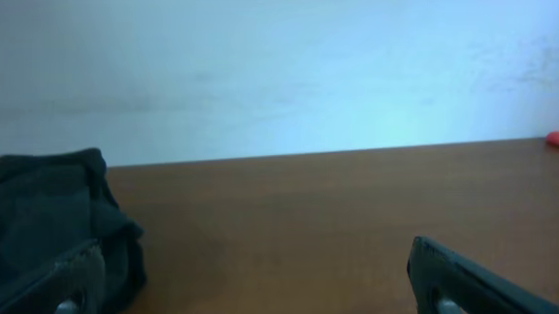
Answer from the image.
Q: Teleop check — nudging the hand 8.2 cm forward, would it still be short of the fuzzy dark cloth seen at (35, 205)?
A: yes
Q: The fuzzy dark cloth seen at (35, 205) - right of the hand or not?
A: no
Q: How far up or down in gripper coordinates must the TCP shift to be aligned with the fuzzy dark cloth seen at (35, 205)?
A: 9.4 cm down
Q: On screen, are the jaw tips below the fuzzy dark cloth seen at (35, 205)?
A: yes
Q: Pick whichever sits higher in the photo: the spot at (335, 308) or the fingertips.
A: the fingertips
